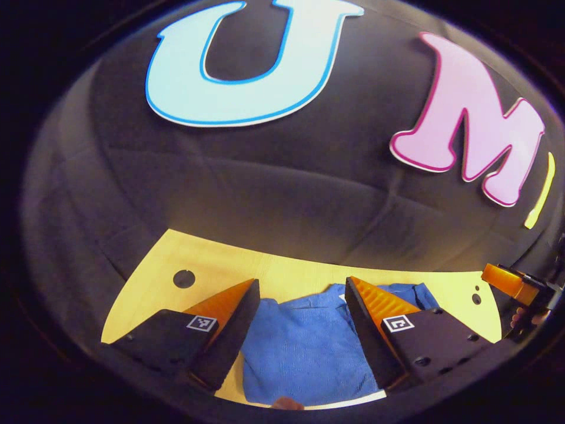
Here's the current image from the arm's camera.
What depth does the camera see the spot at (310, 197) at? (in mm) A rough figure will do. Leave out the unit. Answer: 293
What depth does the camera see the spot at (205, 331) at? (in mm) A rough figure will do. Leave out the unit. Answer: 65
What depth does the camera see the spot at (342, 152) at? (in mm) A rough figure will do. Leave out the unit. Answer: 230
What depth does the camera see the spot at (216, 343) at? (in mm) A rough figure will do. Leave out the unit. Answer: 62
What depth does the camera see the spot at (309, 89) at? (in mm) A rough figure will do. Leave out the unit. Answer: 170
